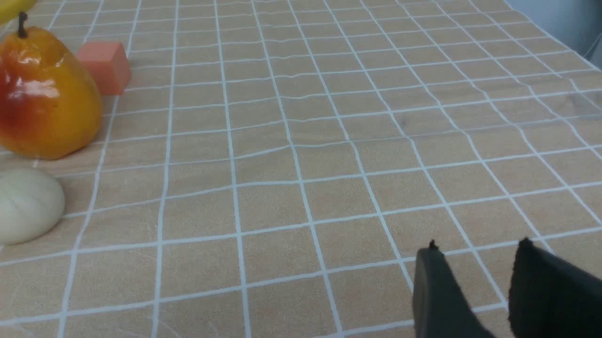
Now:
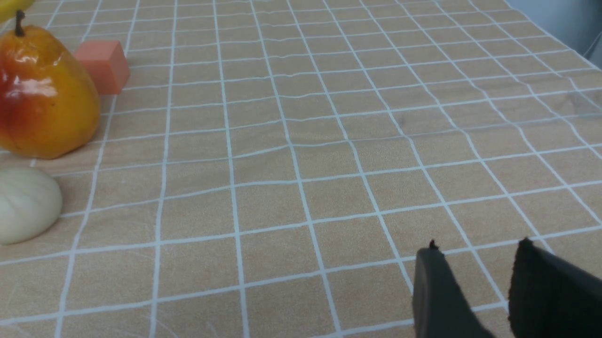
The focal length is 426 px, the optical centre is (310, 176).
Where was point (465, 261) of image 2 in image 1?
[466, 261]
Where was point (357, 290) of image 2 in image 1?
[358, 290]
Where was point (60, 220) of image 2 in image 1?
[63, 220]
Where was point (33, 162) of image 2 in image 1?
[35, 163]
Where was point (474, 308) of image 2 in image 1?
[475, 308]
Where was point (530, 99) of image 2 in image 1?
[531, 100]
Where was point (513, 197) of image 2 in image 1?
[514, 198]
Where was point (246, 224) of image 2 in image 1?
[248, 224]
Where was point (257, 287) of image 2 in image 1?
[259, 287]
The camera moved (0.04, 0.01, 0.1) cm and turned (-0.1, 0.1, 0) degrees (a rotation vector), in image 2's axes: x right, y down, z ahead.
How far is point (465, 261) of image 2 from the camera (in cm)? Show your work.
Match in image 1: (466, 261)
Lens distortion: small
Corrected for the turn = (466, 261) rotated by (0.1, -0.1, 0) degrees = (465, 260)
Shift in y = 260 − 261 = -1 px, too small to triangulate
Estimated depth ≈ 25.3 cm
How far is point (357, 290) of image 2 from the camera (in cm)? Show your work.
Match in image 1: (358, 290)
Lens distortion: small
Corrected for the turn = (358, 290) rotated by (0.1, -0.1, 0) degrees = (357, 289)
Shift in y = 289 − 290 = -1 px, too small to triangulate
Estimated depth ≈ 23.7 cm
